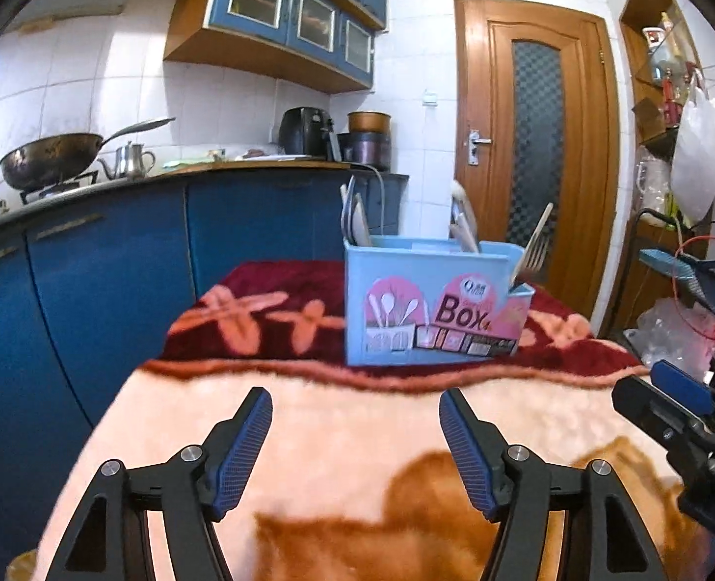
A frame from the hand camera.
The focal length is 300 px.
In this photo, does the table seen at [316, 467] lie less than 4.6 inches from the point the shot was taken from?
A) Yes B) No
B
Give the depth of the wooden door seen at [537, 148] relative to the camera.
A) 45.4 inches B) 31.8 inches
A
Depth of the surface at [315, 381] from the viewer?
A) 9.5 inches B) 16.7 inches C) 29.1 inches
A
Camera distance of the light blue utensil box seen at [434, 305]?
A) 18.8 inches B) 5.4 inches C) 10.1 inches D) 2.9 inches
C
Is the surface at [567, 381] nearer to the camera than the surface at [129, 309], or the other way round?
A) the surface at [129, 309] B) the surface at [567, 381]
B
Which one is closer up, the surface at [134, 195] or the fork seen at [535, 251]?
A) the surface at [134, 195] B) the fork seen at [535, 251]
B
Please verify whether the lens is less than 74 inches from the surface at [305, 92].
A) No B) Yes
B
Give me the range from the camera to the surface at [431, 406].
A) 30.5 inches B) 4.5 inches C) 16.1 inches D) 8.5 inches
D
